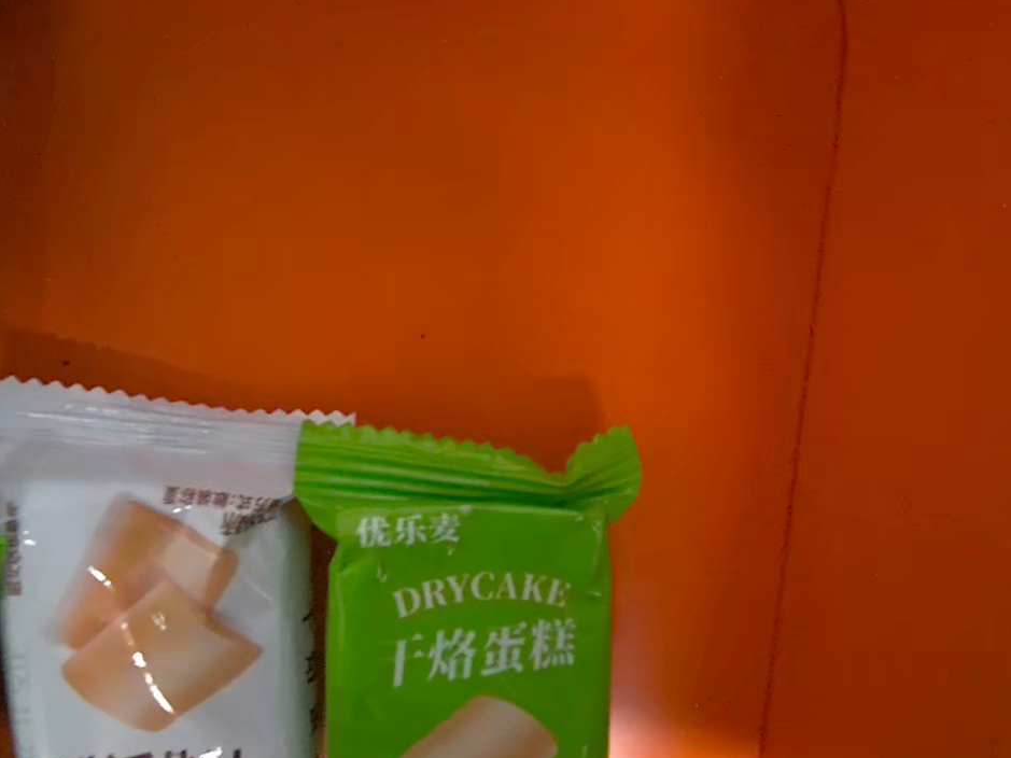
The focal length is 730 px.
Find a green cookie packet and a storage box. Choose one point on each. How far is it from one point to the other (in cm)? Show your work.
Green cookie packet: pixel (468, 573), depth: about 11.2 cm
Storage box: pixel (519, 120), depth: about 11.9 cm
Gap across the image: about 6.9 cm
Depth gap = 11.9 - 11.2 = 0.7 cm
Distance = sqrt(gap across the image^2 + depth gap^2) = sqrt(6.9^2 + 0.7^2) = 6.9 cm
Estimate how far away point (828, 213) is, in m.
0.124
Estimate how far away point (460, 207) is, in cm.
12.0
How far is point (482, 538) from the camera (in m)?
0.112
